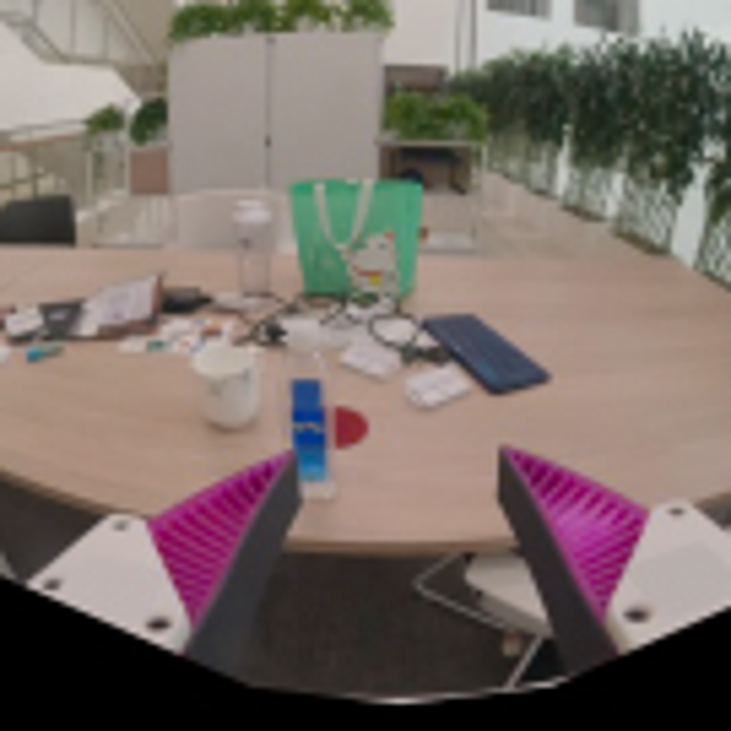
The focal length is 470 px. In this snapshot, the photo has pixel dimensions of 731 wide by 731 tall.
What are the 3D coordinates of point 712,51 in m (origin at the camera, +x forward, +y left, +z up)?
(1.720, -2.037, 1.732)

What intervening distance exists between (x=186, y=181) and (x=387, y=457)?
10.771ft

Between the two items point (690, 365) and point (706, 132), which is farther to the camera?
point (706, 132)

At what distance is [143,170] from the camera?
323.6 centimetres

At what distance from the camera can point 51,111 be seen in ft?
12.394

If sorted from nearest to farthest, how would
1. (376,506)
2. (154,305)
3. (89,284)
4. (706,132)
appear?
(376,506)
(154,305)
(89,284)
(706,132)

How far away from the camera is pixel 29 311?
89.3cm

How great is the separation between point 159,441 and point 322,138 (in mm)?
3028

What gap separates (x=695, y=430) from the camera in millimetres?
596

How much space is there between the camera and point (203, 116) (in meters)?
2.957

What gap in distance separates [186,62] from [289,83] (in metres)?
0.820

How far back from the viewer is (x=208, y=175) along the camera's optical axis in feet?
10.451

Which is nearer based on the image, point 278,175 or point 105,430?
point 105,430

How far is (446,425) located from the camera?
657 millimetres

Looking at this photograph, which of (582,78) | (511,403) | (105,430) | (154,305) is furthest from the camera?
(582,78)

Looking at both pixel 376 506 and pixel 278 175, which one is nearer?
pixel 376 506

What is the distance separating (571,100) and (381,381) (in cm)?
386.2

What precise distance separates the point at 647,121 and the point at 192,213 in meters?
2.959

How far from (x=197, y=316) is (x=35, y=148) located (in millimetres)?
4695

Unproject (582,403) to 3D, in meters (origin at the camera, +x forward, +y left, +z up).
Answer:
(0.692, -0.336, -0.071)

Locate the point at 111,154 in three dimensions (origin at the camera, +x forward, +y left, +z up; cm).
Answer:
(332.6, 223.7, 167.2)

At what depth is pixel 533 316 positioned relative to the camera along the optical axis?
3.218 feet

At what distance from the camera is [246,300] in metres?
1.029
